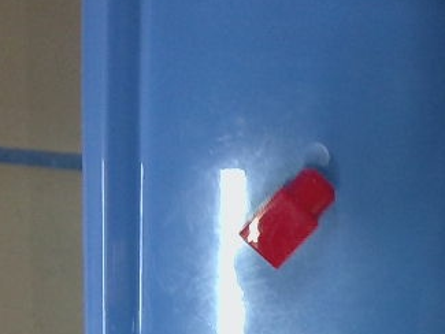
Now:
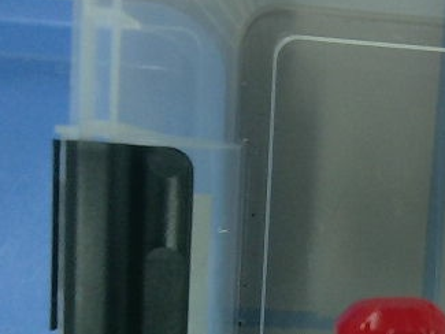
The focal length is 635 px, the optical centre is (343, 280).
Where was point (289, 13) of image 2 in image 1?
out of view
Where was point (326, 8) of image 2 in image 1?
out of view
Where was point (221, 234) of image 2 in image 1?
out of view
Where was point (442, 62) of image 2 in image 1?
out of view
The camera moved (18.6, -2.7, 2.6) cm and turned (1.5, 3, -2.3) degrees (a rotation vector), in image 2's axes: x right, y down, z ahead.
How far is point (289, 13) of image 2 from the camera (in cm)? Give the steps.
Match in image 1: out of view, so can't triangulate
Depth by eye ≈ 32.4 cm
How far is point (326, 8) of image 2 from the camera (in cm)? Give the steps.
Match in image 1: out of view, so can't triangulate
Depth by eye ≈ 32.4 cm
